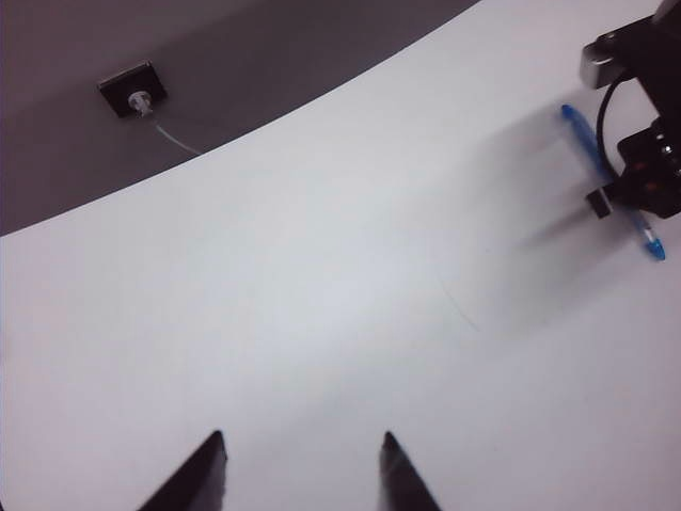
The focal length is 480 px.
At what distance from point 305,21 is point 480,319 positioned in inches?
25.88

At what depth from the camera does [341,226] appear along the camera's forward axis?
391 mm

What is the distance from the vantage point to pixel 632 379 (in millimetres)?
357

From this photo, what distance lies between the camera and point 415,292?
1.234 feet

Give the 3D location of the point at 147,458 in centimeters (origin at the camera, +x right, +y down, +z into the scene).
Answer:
(-13.3, 14.0, 33.8)

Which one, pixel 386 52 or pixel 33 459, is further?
pixel 386 52

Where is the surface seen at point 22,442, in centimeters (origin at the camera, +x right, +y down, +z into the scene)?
(-21.9, 12.9, 33.9)

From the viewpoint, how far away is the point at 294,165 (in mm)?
405

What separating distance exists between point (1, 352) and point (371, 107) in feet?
1.132

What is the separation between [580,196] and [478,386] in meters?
0.181

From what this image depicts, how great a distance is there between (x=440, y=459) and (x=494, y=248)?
0.543 feet

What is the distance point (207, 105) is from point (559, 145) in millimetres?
644

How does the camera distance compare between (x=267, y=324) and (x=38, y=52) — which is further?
(x=38, y=52)

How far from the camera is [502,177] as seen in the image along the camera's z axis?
1.333ft

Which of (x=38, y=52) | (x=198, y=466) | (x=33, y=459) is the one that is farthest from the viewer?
(x=38, y=52)

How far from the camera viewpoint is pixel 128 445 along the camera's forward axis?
340mm

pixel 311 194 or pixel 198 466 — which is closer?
pixel 198 466

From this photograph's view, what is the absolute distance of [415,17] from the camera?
3.010ft

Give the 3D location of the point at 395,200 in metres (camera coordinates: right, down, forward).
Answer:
(0.045, -0.046, 0.399)

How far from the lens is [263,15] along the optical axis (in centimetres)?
77.5

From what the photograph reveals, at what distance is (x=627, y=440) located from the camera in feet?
1.131

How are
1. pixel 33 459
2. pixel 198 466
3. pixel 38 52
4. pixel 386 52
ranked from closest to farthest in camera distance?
1. pixel 198 466
2. pixel 33 459
3. pixel 38 52
4. pixel 386 52

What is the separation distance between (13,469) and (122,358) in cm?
9.9
